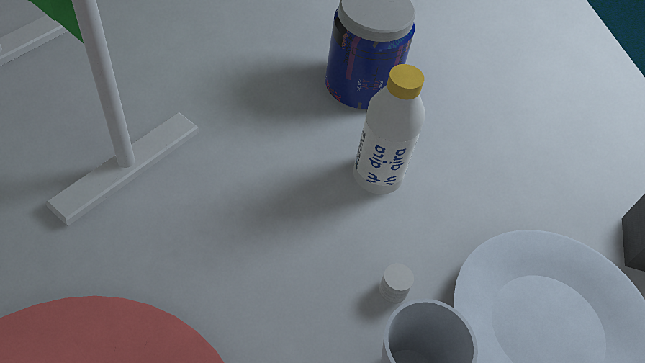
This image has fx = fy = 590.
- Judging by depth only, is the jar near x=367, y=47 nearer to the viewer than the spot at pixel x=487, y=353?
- no
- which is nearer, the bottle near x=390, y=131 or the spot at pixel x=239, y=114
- Of the bottle near x=390, y=131 and the spot at pixel x=239, y=114, the one in front from the camera's view is the bottle near x=390, y=131.
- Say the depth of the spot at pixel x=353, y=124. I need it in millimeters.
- The spot at pixel x=353, y=124 appears at a camera distance of 647 mm.
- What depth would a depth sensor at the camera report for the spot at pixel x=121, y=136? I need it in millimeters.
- The spot at pixel x=121, y=136 lies at roughly 531 mm from the camera.
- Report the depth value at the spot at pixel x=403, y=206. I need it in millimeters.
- Measured from the camera, the spot at pixel x=403, y=206 is 587 mm away.
